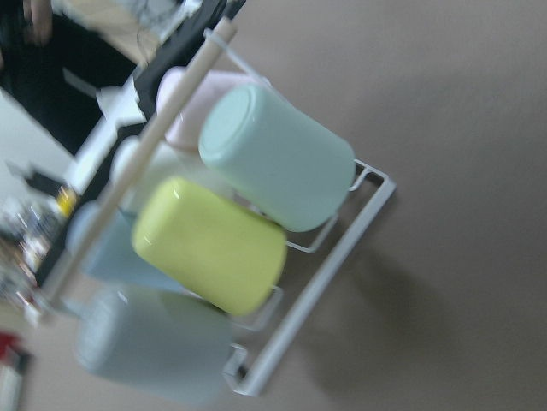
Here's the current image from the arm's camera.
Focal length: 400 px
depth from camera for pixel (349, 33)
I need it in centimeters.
Estimated at 46.7 centimeters.
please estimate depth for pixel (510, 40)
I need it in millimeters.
It's about 321 millimeters away.
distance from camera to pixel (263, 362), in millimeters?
About 337 millimeters from the camera.
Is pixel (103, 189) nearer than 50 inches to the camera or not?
Yes
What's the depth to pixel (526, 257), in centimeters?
Estimated at 25.0 centimeters.
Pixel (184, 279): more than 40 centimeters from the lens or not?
No
